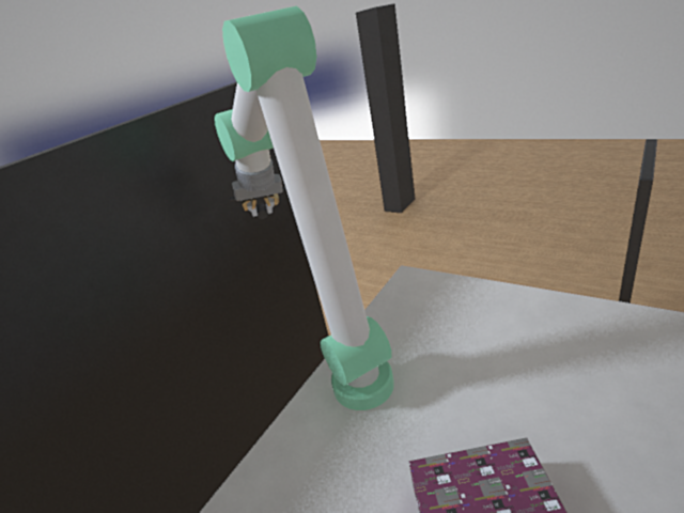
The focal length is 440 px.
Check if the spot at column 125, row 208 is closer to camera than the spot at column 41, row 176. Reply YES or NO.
NO.
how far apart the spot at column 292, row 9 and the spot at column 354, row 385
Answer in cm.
Approx. 58.5 centimetres.
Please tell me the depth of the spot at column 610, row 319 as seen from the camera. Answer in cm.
Approx. 85.2 centimetres.
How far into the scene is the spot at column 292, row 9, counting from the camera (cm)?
Approx. 56.0 centimetres.
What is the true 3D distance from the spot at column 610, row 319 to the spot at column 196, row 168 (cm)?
Approx. 89.6 centimetres.
